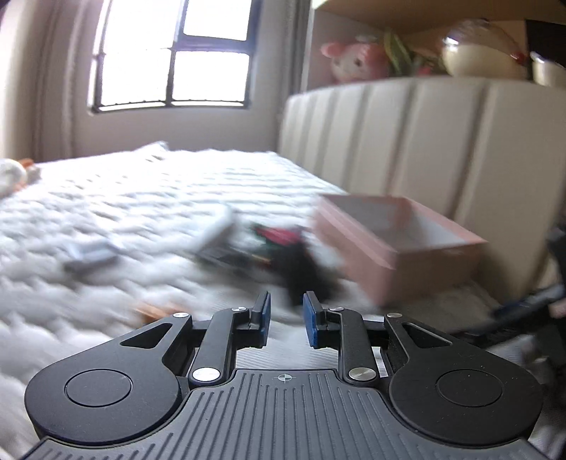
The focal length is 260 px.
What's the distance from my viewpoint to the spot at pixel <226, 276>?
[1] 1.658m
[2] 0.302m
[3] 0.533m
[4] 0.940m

[2] 0.302m

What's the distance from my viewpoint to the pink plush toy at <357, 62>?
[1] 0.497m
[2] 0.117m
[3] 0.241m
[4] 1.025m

[4] 1.025m

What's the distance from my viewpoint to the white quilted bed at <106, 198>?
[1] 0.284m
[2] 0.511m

[2] 0.511m

